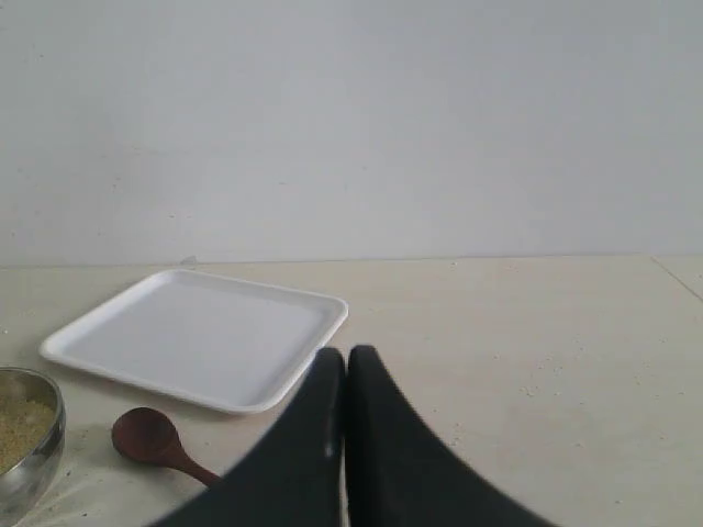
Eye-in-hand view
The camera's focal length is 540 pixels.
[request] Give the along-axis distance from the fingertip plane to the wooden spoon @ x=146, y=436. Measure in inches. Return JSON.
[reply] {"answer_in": 9.0}
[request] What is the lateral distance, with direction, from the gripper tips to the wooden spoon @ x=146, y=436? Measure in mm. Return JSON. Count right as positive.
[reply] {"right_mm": -147}
